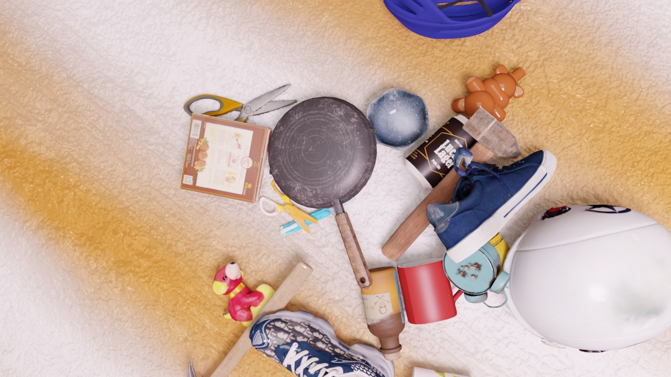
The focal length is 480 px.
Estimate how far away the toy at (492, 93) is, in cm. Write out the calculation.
Edges: (452, 109), (524, 70)
True size: about 14.4 cm
Apparent size = sqrt((524 - 452)^2 + (109 - 70)^2) = 82 px
Depth = focal length * true size / apparent size = 480 * 14.4 / 82 = 84.3 cm
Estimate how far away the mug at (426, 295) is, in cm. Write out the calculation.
Edges: (425, 259), (438, 321)
True size: about 10.9 cm
Apparent size = sqrt((438 - 425)^2 + (321 - 259)^2) = 63 px
Depth = focal length * true size / apparent size = 480 * 10.9 / 63 = 83.0 cm
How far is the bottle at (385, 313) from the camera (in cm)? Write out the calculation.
Edges: (377, 267), (392, 360)
True size: about 16.5 cm
Apparent size = sqrt((392 - 377)^2 + (360 - 267)^2) = 94 px
Depth = focal length * true size / apparent size = 480 * 16.5 / 94 = 84.3 cm
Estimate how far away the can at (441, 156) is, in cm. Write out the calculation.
Edges: (409, 170), (468, 119)
True size: about 13.5 cm
Apparent size = sqrt((468 - 409)^2 + (170 - 119)^2) = 78 px
Depth = focal length * true size / apparent size = 480 * 13.5 / 78 = 83.1 cm
